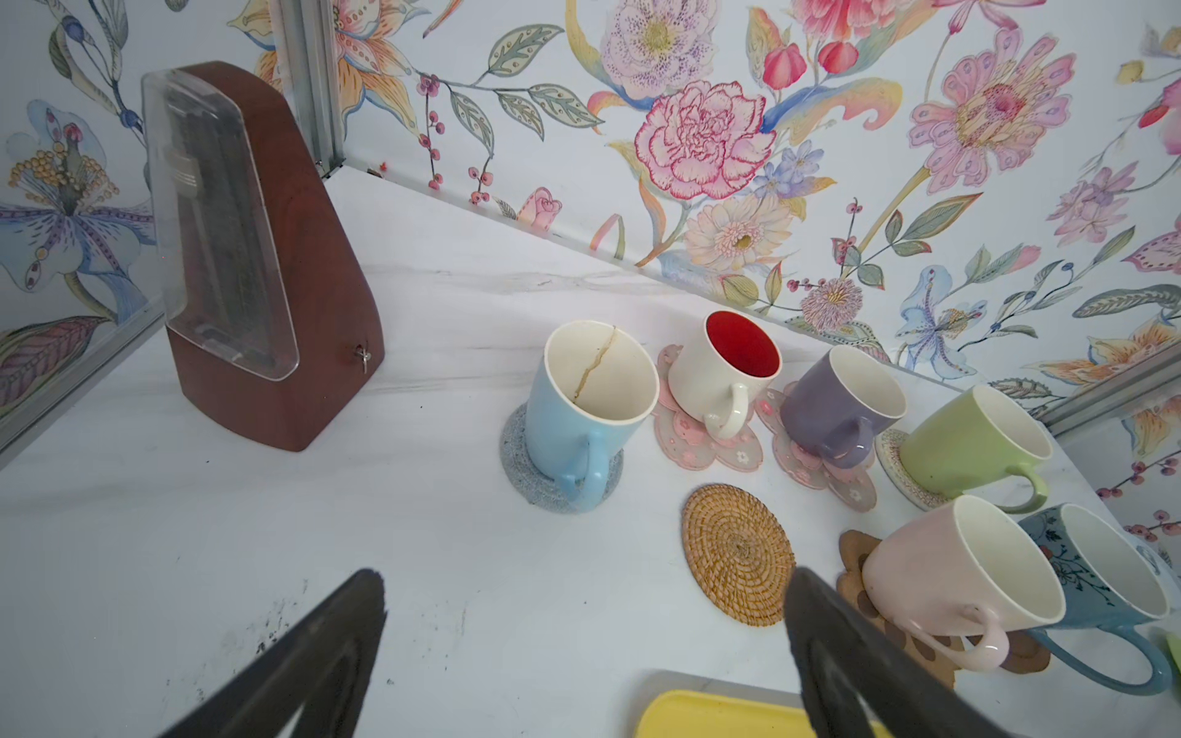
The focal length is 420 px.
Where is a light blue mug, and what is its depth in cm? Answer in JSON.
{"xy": [596, 382], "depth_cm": 33.6}
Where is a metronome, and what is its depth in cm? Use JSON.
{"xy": [272, 324], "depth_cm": 23.4}
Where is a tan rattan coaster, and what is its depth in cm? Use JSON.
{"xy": [740, 557], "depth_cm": 34.5}
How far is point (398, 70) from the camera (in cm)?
47.6
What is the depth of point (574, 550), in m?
0.31
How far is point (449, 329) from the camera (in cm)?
39.9
